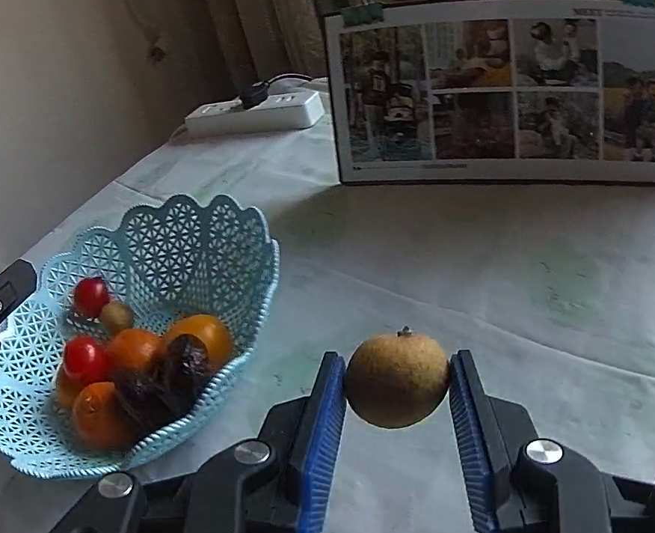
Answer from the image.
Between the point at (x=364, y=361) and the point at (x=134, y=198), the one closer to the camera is the point at (x=364, y=361).
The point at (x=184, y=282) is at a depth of 31.9 centimetres.
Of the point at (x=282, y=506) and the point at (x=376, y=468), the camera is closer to the point at (x=282, y=506).
